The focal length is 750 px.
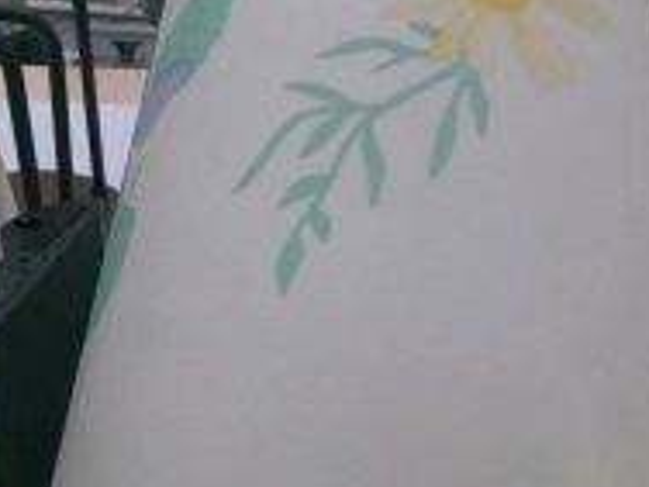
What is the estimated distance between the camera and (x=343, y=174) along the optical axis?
2.36 inches

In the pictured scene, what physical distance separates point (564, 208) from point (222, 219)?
0.03m

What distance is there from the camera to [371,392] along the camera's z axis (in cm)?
5.4

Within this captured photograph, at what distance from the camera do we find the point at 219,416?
55 millimetres

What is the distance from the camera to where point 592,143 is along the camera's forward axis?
0.06m

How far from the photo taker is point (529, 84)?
0.204 ft

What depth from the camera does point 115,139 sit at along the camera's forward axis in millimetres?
476

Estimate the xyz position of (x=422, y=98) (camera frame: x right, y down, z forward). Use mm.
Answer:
(8, -12, 62)

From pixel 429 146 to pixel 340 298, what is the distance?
0.01 metres

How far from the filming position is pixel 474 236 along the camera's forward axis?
5.8 centimetres

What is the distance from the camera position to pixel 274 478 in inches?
2.05

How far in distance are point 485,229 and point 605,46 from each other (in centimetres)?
2.1

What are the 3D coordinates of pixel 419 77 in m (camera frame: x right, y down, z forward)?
(0.008, -0.014, 0.062)

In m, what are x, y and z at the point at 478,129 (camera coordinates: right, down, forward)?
(0.012, -0.009, 0.061)

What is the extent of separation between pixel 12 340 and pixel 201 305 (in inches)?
1.09

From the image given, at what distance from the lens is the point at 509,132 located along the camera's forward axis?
0.06 m

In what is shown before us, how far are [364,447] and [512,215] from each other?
21 millimetres
